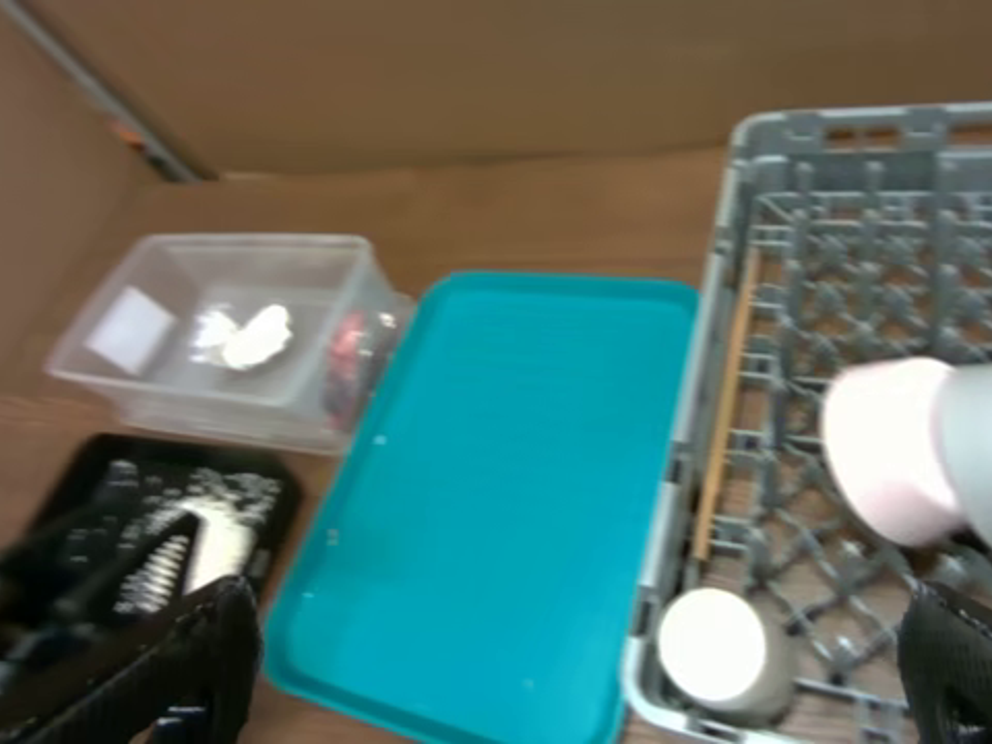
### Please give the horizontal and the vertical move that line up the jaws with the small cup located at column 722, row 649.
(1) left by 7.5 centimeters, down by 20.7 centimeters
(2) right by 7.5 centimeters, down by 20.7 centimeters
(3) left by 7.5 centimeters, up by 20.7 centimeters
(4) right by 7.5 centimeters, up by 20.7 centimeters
(2)

